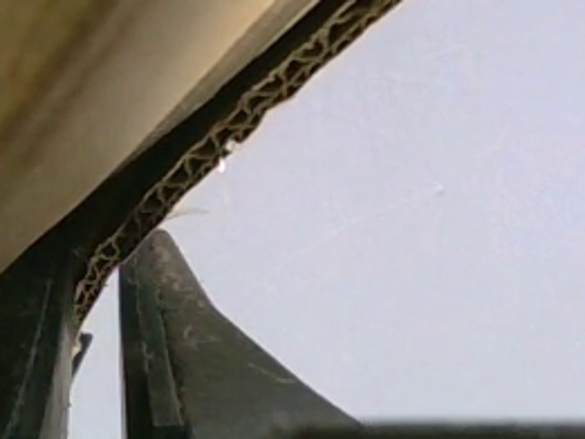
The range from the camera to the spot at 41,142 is 7.9 centimetres.
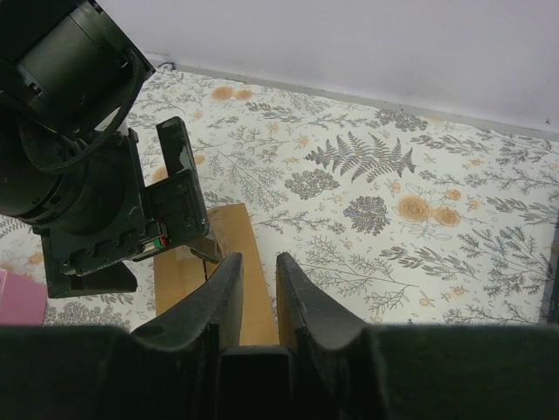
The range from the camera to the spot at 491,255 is 45.2 centimetres.
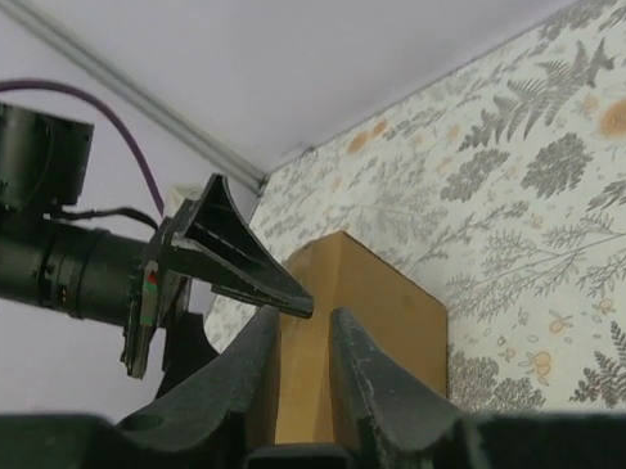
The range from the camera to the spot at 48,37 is 86.5 centimetres.
